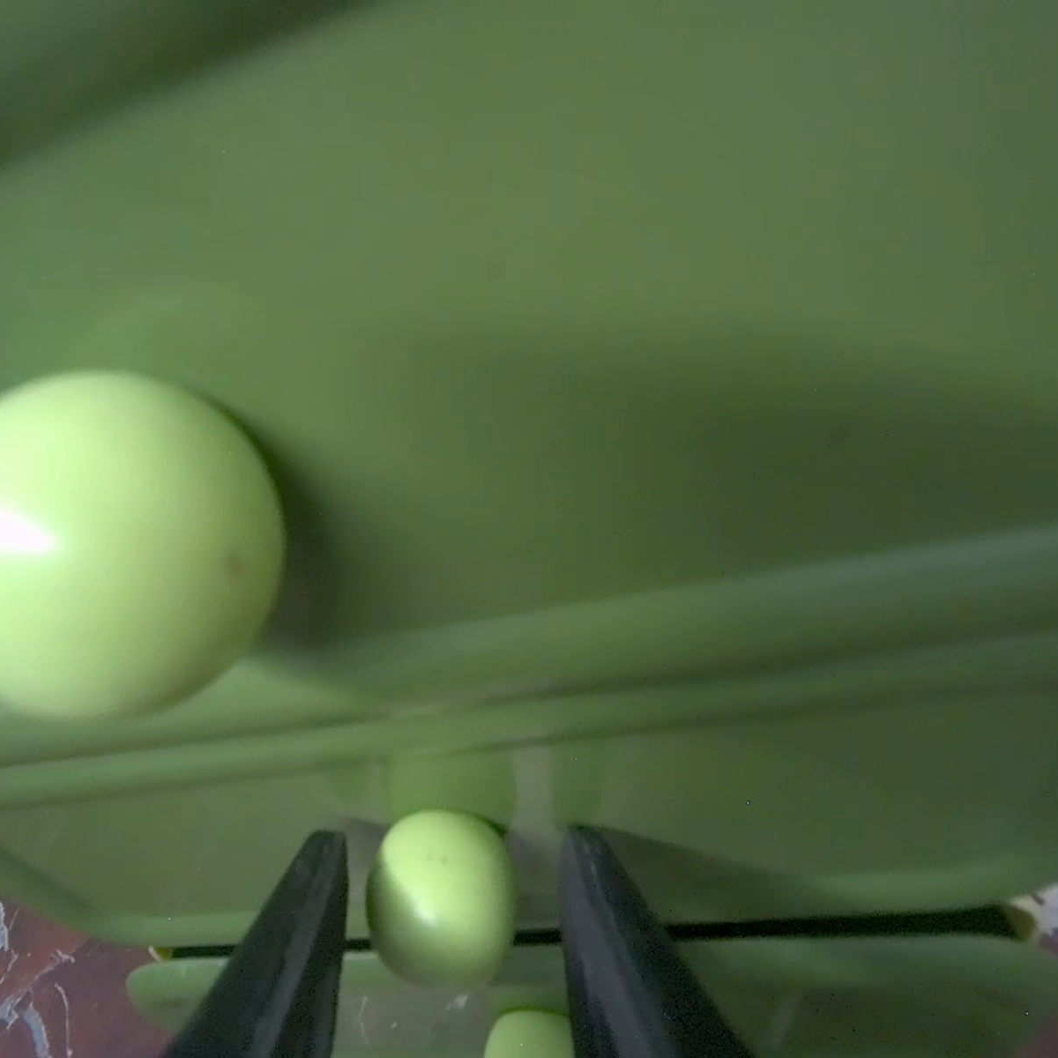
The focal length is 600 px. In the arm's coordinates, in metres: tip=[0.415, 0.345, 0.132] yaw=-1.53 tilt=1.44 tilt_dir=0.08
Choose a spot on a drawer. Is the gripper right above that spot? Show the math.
Drawer: pixel (942, 777)
Spot straight below the gripper: (453, 859)
Offset right in the picture ≈ 0.067 m
Offset up in the picture ≈ -0.005 m (measured in the arm's xy plane; from this camera angle, the point appears above the landing spot)
Picture right, in the arm's axes = (cos(yaw), sin(yaw)) = (cos(-1.53), sin(-1.53)) = (0.041, -0.999)
Picture up, in the arm's axes = (-sin(yaw), cos(yaw)) = (0.999, 0.041)
Move = offset right * picture right + offset up * picture up = 0.067 * (0.041, -0.999) + (-0.005) * (0.999, 0.041) = (-0.002, -0.067) m
New position = tip + move = (0.415, 0.345) + (-0.002, -0.067) = (0.413, 0.278) m
Distance to move = sqrt((-0.002)^2 + (-0.067)^2) = 0.067 m
Lined up (within 0.02 m)? 0.067 >= 0.02, so no
